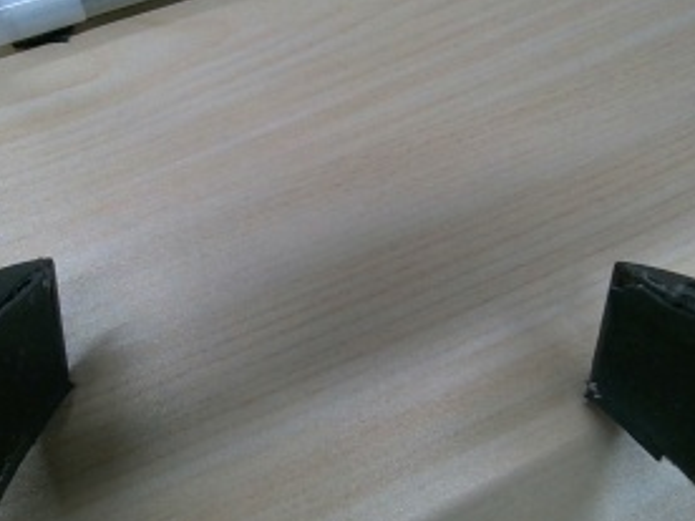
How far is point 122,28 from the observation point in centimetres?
13.3

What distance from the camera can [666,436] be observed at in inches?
3.22

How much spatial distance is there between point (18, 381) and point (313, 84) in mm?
94

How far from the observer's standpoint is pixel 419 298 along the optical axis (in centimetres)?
11.4

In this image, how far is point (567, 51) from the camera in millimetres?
146

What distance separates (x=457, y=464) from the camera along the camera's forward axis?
0.333ft

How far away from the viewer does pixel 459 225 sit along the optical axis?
122mm

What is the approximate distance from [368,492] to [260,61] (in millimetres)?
101

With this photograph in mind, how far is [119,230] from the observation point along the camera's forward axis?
0.111m

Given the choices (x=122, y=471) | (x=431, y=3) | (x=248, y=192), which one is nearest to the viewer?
(x=122, y=471)

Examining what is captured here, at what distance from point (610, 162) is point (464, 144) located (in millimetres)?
34

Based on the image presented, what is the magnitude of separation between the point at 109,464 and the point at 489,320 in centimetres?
7.7

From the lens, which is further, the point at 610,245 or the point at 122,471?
the point at 610,245

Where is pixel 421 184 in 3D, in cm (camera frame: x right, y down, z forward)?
(1.6, -1.7, 12.5)

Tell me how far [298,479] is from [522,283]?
6.0cm

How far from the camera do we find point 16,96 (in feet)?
0.398

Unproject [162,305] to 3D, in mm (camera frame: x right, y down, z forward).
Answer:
(-37, 9, 106)

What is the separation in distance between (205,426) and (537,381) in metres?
0.064

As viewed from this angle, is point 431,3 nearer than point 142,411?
No

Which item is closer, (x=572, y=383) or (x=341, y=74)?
(x=572, y=383)

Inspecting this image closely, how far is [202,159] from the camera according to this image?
0.396 feet

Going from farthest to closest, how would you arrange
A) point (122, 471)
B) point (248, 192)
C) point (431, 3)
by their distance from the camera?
point (431, 3) > point (248, 192) > point (122, 471)

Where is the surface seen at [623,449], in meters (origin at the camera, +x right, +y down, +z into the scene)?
(0.050, 0.035, 0.107)
